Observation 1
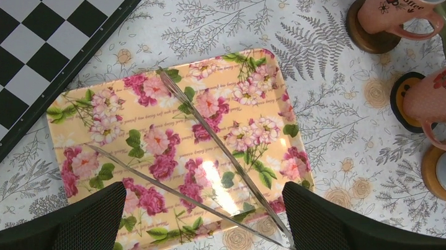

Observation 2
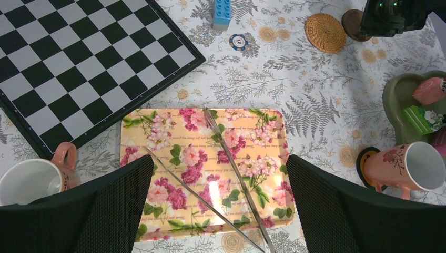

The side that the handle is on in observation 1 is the right.
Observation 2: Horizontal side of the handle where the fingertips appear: right
